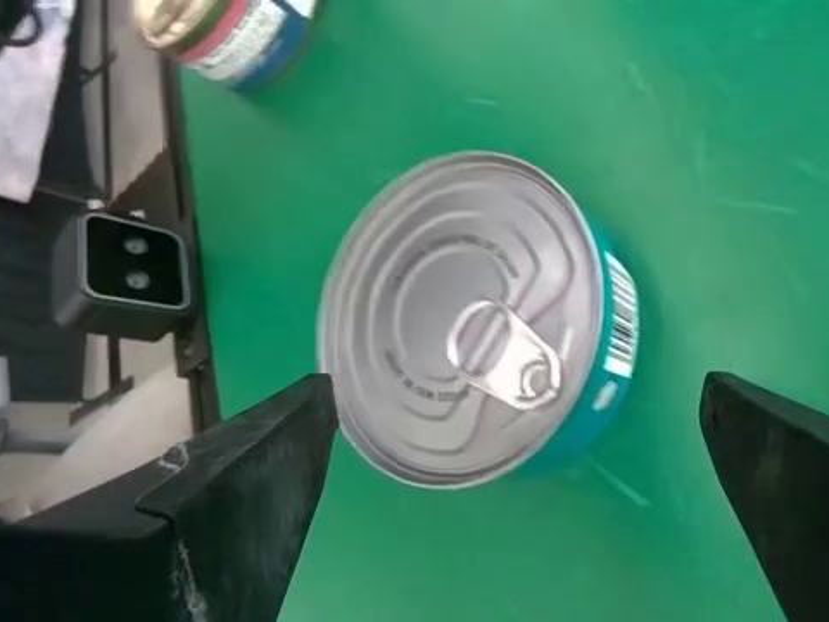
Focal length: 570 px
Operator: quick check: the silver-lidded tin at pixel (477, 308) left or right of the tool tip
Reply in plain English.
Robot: The silver-lidded tin at pixel (477, 308) lies to the gripper's left.
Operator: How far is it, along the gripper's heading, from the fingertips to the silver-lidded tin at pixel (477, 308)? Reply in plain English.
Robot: Moving straight along its axis, the tool tip reaches the level of the silver-lidded tin at pixel (477, 308) after 3.5 cm.
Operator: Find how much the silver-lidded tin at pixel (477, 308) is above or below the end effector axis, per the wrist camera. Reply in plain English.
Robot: In the gripper's frame, the silver-lidded tin at pixel (477, 308) sits relative to its pointing line, up or down, at 0.6 cm up.
